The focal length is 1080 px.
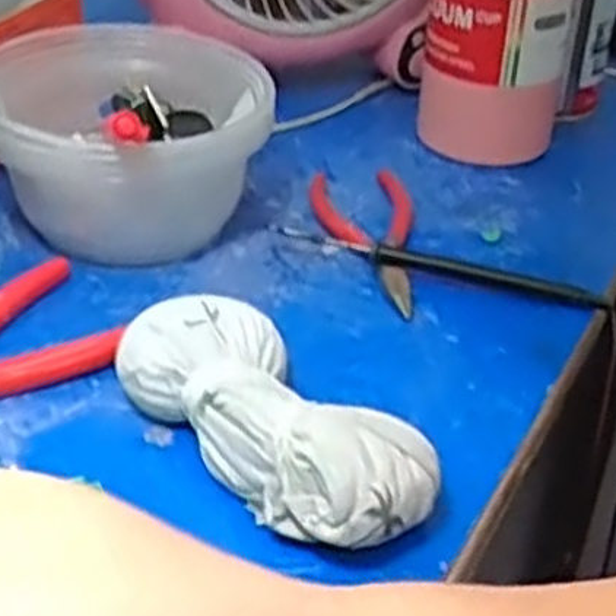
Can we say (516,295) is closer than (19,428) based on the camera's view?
No

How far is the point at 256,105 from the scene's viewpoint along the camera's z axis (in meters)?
0.51

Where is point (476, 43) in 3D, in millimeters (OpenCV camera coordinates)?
(90, -141, 570)

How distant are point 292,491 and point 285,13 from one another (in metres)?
0.36

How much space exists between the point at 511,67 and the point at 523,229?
0.09m

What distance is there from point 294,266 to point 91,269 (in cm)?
9.4

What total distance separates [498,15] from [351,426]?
0.945 ft

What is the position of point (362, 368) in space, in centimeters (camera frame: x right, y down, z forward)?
(2.3, 2.5, 45.4)

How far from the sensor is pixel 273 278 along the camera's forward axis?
0.51m

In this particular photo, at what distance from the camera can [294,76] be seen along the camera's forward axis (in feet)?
2.42

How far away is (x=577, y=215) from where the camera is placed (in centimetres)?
55.8

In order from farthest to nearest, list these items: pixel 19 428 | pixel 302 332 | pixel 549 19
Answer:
pixel 549 19, pixel 302 332, pixel 19 428

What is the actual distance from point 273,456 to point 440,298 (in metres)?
0.16

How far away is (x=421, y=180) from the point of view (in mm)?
589

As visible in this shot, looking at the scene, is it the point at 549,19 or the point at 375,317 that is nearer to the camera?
the point at 375,317

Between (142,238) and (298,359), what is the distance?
3.73 inches

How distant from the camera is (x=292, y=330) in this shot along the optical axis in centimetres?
47.6

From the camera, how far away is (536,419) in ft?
1.42

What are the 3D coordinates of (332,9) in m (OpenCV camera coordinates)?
(0.015, -0.180, 0.647)

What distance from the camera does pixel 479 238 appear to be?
54.4 cm

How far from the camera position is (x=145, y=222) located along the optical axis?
1.591 feet

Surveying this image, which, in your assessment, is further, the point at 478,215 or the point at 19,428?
the point at 478,215

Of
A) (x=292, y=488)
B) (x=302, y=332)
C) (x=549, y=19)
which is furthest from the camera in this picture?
(x=549, y=19)
